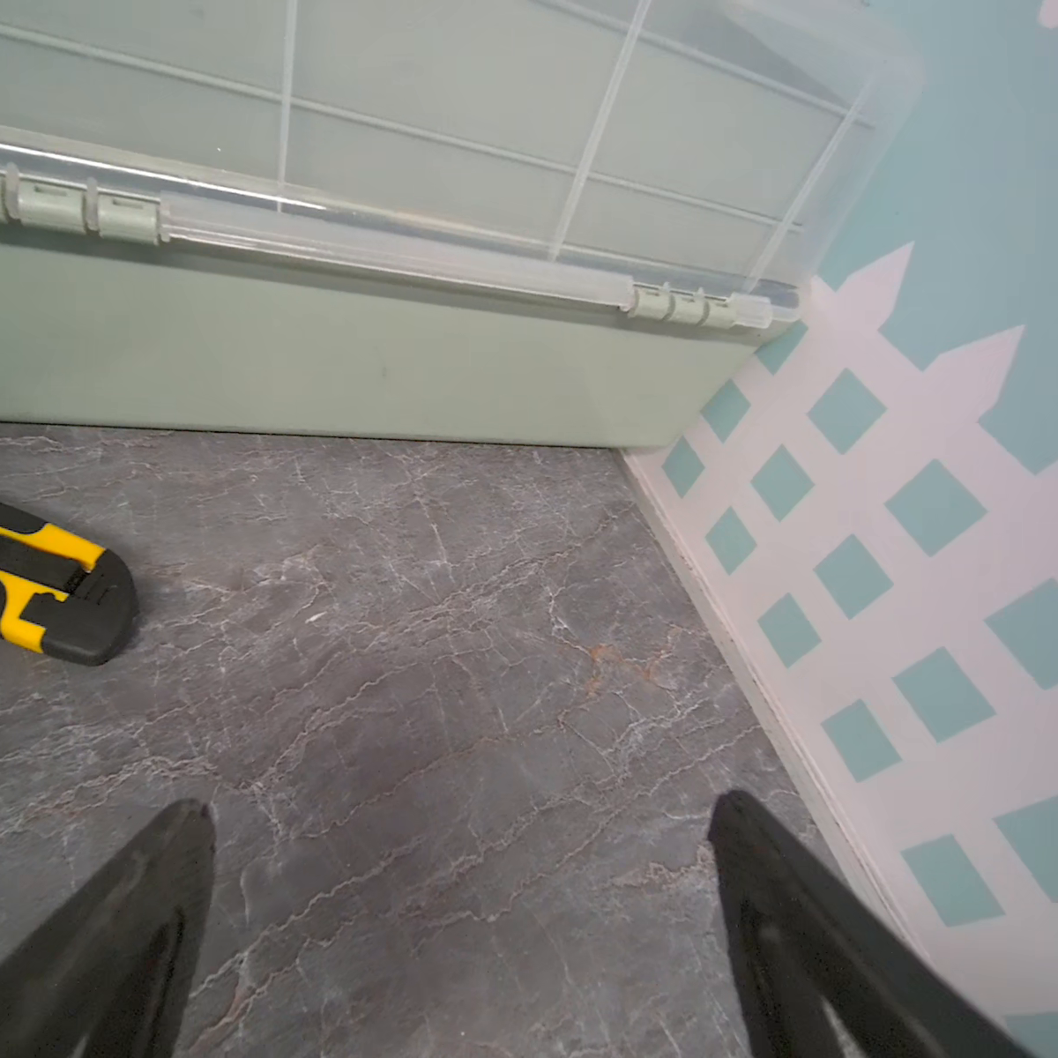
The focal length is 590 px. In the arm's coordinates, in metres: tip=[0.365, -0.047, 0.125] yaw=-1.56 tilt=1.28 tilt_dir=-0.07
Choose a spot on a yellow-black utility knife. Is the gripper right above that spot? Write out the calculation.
Yellow-black utility knife: at (21, 578)
Spot straight below the gripper: (355, 992)
Error right in the image ≈ -0.129 m
Error up in the image ≈ 0.094 m
Image right, in the arm's axes = (cos(yaw), sin(yaw)) = (cos(-1.56), sin(-1.56)) = (0.011, -1.000)
Image up, in the arm's axes = (-sin(yaw), cos(yaw)) = (1.000, 0.011)
Move = error right * image right + error up * image up = -0.129 * (0.011, -1.000) + 0.094 * (1.000, 0.011) = (0.093, 0.130) m
Target = tip + move = (0.365, -0.047) + (0.093, 0.130) = (0.458, 0.083) m
Distance to move = sqrt(0.093^2 + 0.130^2) = 0.160 m
Lined up (within 0.02 m)? 0.160 >= 0.02, so no
